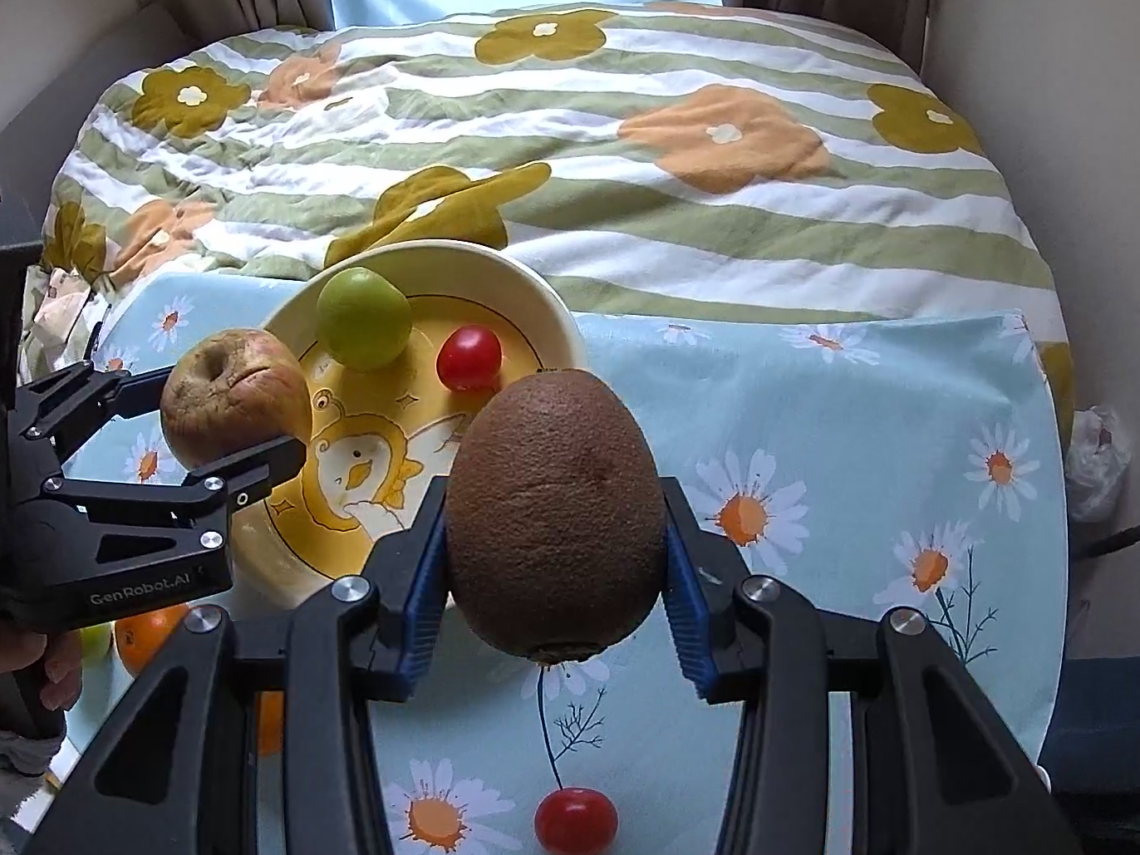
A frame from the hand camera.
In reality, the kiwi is 4.4 cm wide.
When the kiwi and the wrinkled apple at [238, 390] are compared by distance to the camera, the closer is the kiwi.
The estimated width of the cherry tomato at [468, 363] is 3.1 cm.
